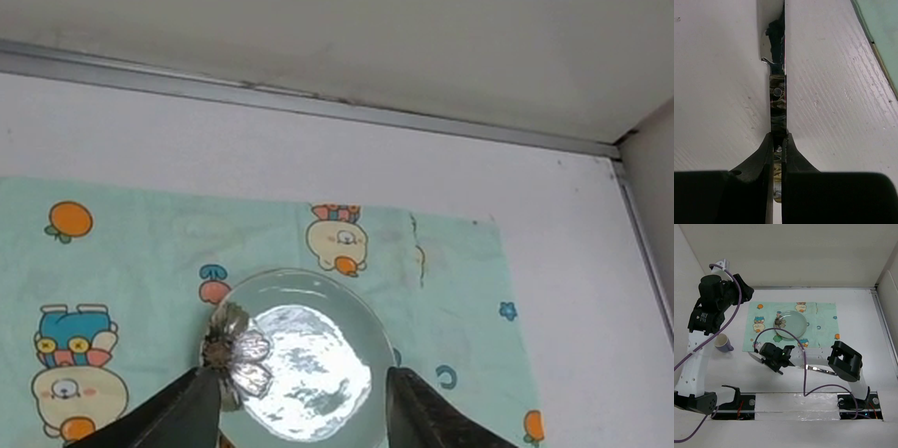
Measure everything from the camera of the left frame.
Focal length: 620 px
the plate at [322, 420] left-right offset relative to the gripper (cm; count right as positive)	+0.6
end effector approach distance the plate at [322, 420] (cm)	20.2
